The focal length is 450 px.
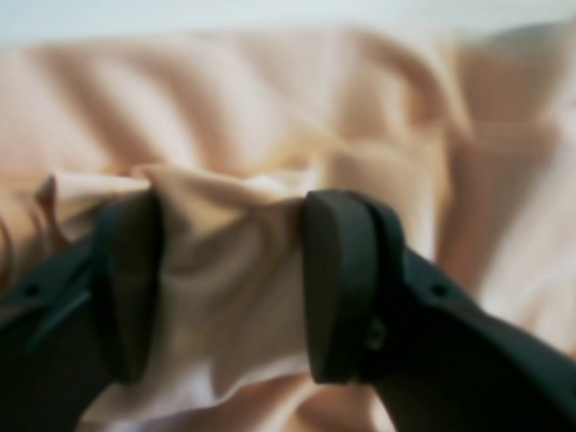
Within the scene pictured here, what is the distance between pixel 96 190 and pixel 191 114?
0.030 meters

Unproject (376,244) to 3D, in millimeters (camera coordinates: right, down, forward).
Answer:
(16, 6, 87)

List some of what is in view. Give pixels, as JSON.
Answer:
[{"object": "fabric", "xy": [226, 292]}]

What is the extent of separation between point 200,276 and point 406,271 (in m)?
0.048

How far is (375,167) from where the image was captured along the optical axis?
125 millimetres

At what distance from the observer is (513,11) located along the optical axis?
151mm

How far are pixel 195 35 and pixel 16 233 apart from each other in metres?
0.066

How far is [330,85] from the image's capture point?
0.124 metres

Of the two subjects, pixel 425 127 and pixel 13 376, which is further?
pixel 425 127

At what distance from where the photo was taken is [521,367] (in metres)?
0.063

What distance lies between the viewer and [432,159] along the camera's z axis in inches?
5.12

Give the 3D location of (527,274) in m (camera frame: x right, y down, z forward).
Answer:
(0.068, 0.017, 0.135)

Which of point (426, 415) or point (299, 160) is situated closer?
point (426, 415)

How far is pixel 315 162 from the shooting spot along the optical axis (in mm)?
122

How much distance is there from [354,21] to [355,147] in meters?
0.036

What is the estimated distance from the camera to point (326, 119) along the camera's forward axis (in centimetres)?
12.4

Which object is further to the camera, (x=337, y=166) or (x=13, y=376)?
(x=337, y=166)

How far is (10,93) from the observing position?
0.325ft
